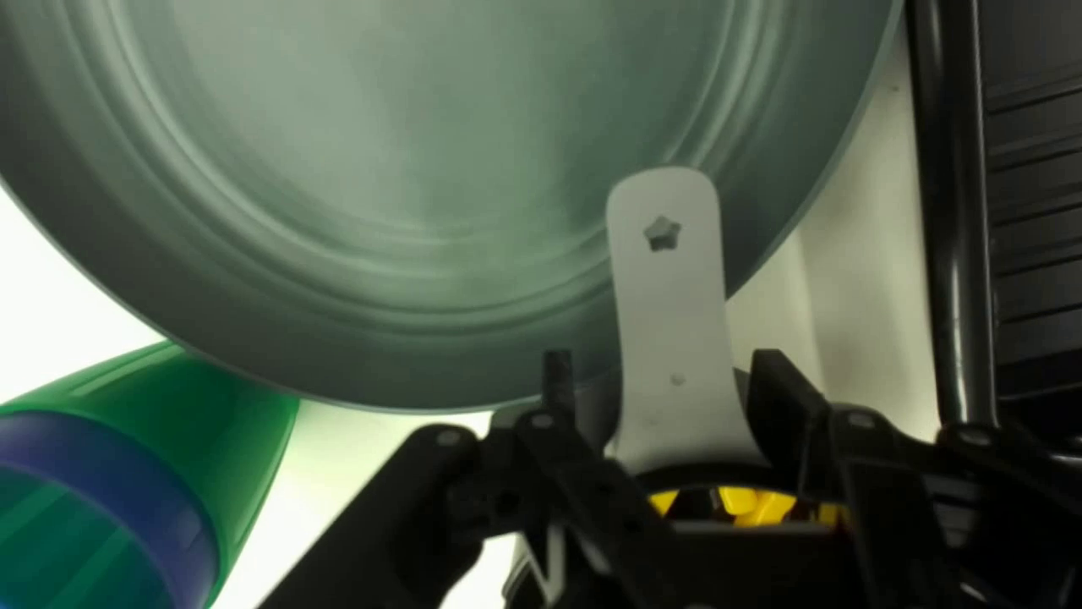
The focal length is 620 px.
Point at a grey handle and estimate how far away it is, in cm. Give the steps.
Location: (672, 314)
Edges: (637, 174), (687, 463)
Size in the image = √((687 - 637)² + (463 - 174)²) = 293 px
Actual size ≈ 6.9 cm
Depth = focal length × actual size / size in the image = 620 × 6.9 / 293 = 14.6 cm
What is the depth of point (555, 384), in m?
0.142
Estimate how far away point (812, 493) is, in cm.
12.9
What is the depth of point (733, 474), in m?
0.144
